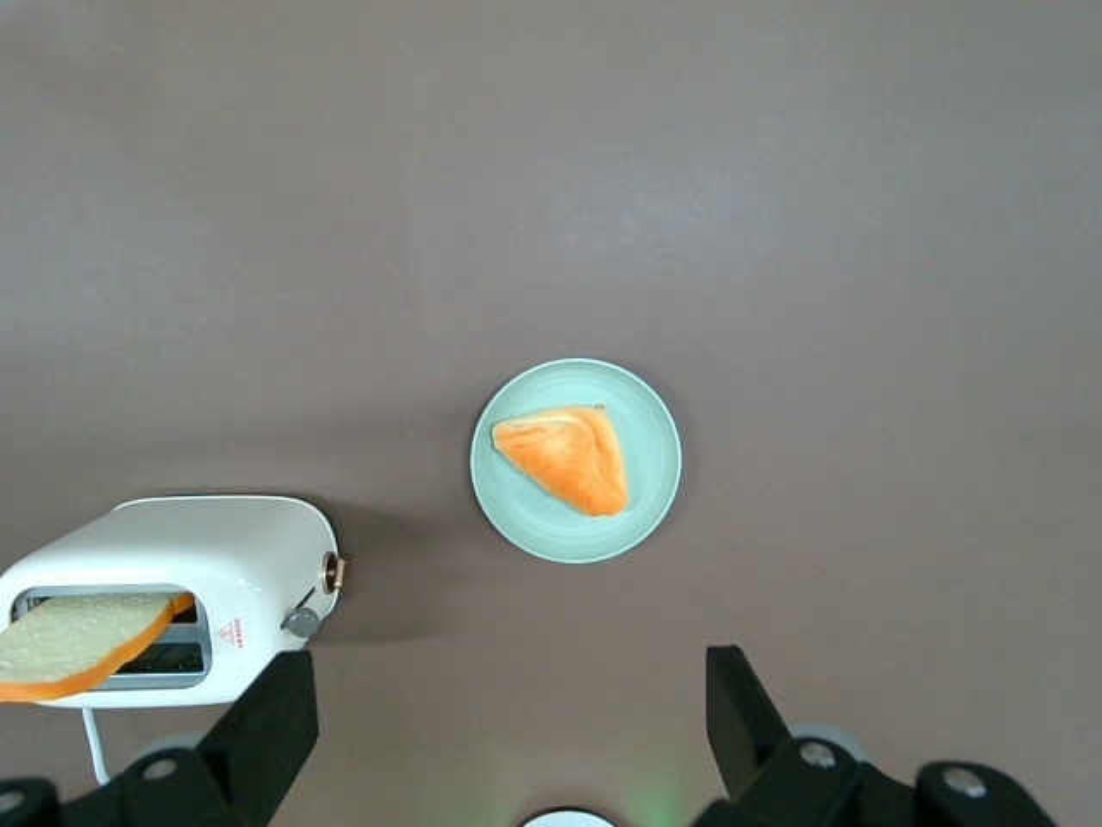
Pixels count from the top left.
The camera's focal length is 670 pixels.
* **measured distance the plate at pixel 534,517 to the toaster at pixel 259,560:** 24.9 cm
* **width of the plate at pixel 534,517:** 20.1 cm
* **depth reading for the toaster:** 52.4 cm
